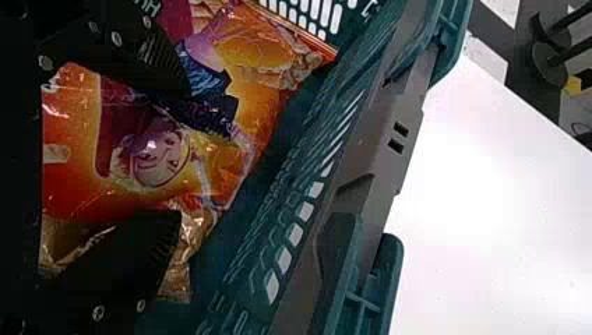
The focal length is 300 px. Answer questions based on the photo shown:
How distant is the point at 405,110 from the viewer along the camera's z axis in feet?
0.37

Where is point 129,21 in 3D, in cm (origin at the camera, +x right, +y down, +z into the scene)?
(-6.7, -5.8, 12.0)

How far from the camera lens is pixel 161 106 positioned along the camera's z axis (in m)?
0.17

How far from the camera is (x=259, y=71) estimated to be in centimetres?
21.0

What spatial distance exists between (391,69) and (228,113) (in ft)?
0.34

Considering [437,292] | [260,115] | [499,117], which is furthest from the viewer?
[499,117]

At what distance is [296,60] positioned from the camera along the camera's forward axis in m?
0.23

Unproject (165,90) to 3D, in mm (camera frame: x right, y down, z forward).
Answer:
(-70, -41, 161)

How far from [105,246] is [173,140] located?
66 millimetres

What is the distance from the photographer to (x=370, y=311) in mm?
85

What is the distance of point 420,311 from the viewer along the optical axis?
24.8cm

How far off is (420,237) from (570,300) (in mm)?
194

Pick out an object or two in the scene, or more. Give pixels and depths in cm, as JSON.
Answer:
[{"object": "orange snack bag", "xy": [154, 161], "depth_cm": 16.6}]

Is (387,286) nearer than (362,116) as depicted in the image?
Yes

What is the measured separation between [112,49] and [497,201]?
1.172 ft

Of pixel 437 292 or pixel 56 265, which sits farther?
pixel 437 292

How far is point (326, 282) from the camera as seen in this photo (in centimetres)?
8.8

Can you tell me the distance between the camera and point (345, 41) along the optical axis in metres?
0.26
